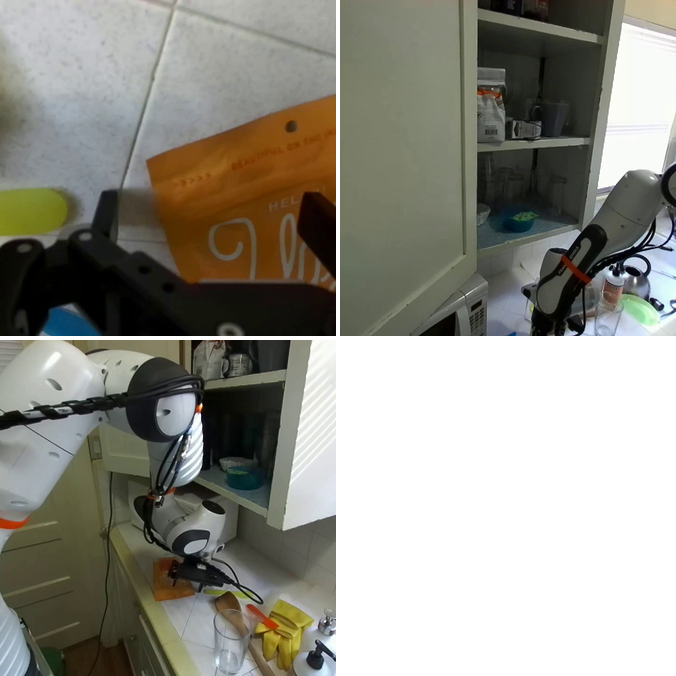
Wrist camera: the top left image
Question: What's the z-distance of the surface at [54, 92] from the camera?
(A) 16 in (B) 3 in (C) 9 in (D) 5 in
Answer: D

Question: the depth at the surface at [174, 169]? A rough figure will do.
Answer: 6 in

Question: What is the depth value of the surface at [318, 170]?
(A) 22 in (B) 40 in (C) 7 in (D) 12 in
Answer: C

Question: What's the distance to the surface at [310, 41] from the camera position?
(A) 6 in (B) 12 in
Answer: A

